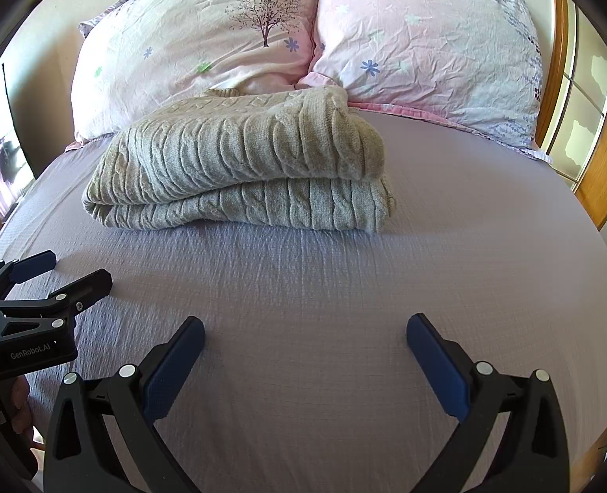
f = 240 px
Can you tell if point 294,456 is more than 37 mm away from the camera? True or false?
True
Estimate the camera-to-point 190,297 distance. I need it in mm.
Roughly 135 mm
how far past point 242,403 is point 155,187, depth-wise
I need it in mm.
Roughly 41 mm
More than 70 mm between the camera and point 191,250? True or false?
True
